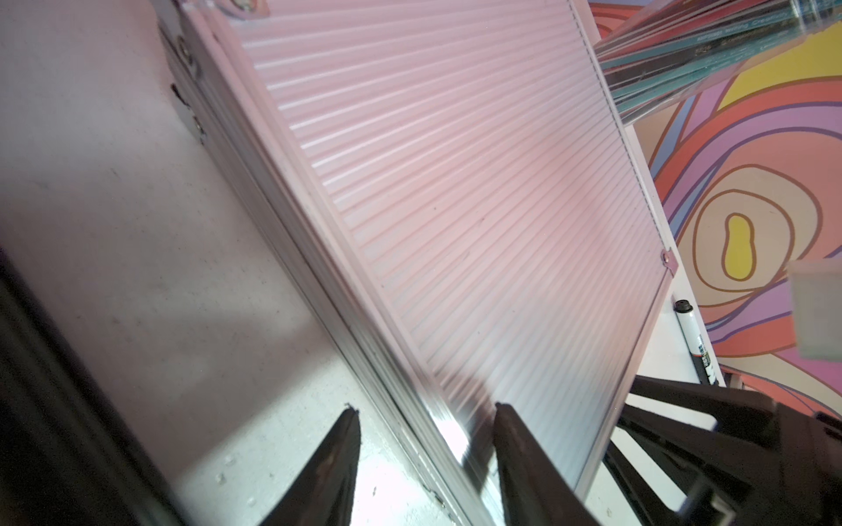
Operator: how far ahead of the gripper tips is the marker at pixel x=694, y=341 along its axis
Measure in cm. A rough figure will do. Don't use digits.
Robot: Twenty-one centimetres.
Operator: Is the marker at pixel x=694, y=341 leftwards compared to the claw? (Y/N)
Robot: N.
